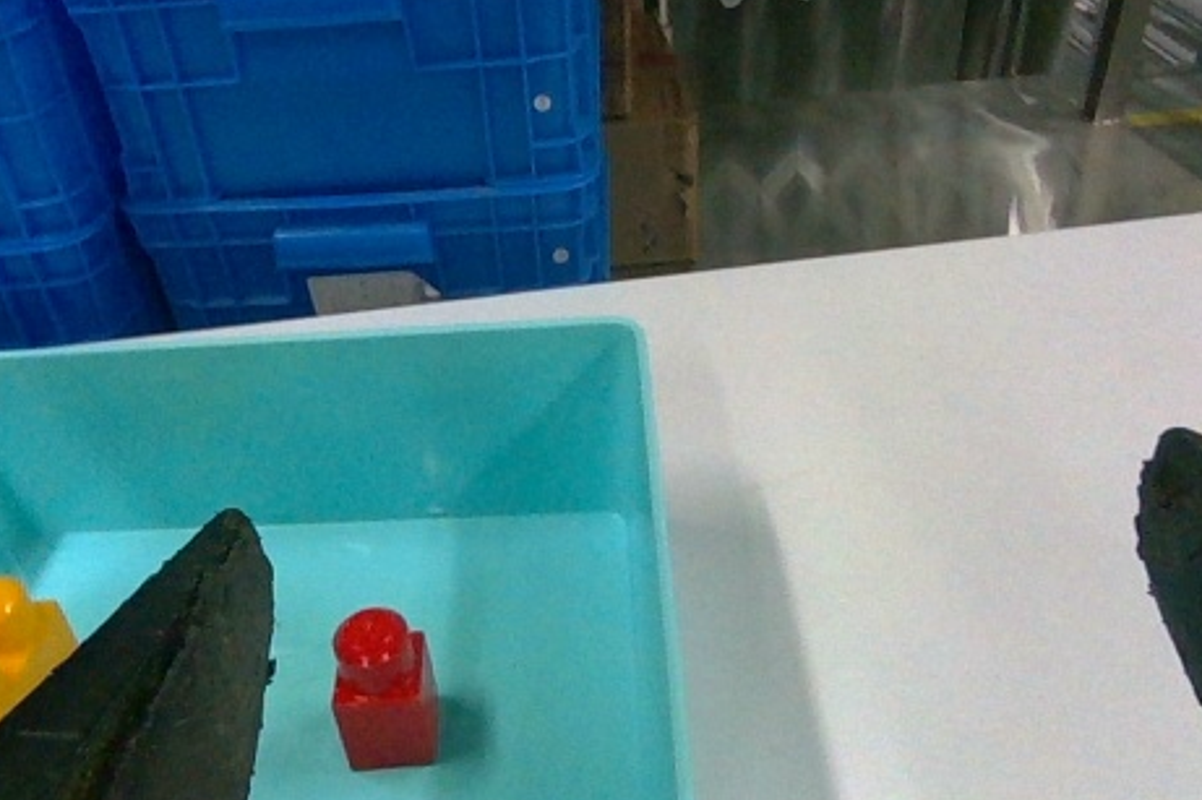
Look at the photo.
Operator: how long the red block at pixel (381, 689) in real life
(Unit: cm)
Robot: I'd put the red block at pixel (381, 689) at 5.6cm.
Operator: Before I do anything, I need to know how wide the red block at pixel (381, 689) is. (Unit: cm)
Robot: That'd be about 3.6cm.
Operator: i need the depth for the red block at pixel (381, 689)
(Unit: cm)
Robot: That's 36.0cm.
